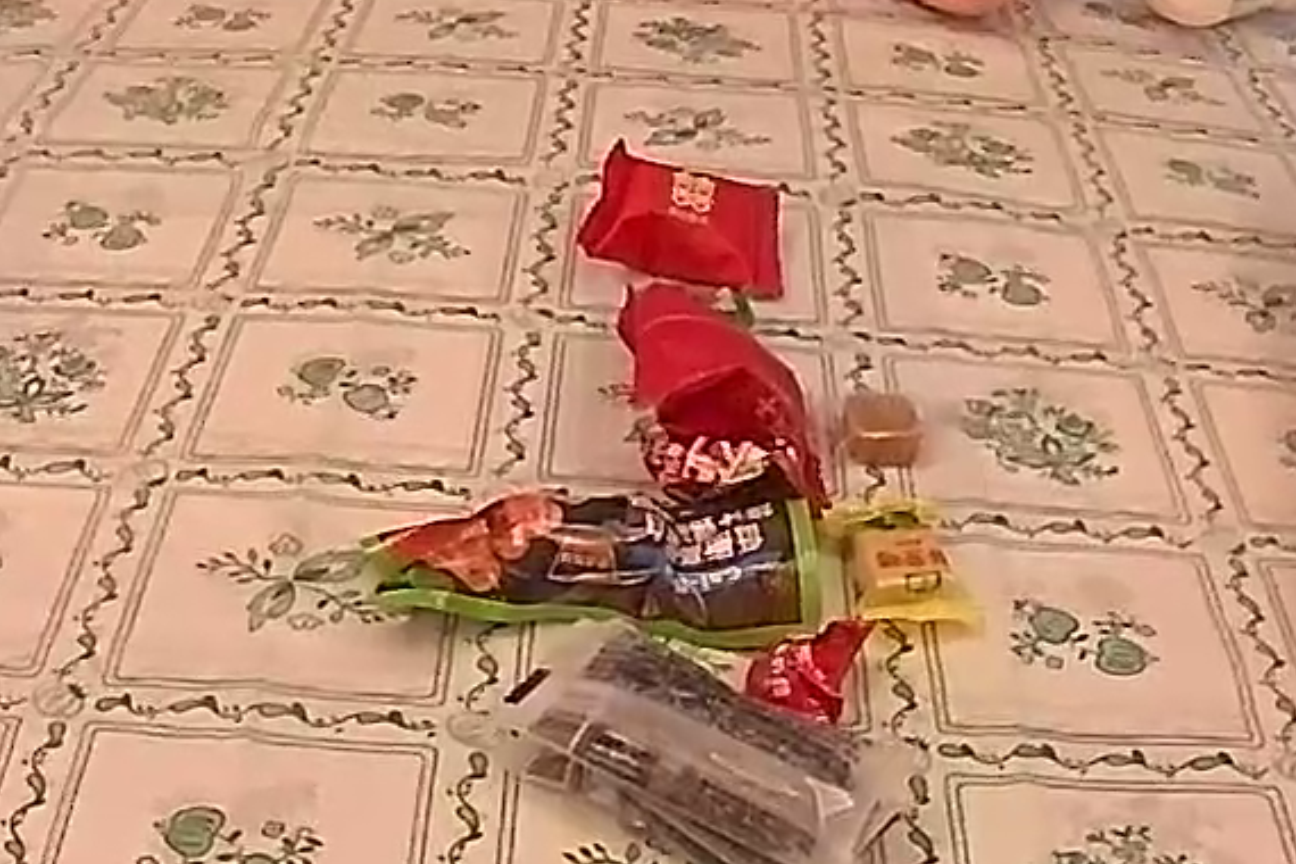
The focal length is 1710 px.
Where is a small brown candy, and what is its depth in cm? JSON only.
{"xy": [883, 428], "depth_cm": 47.8}
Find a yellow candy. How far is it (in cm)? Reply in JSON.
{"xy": [906, 569], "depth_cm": 43.3}
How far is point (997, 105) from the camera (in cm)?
65.6
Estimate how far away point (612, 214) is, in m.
0.522
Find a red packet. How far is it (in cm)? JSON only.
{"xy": [685, 223], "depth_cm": 52.4}
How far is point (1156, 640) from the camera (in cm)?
44.1
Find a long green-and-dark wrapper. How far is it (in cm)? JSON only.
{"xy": [605, 569], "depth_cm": 41.1}
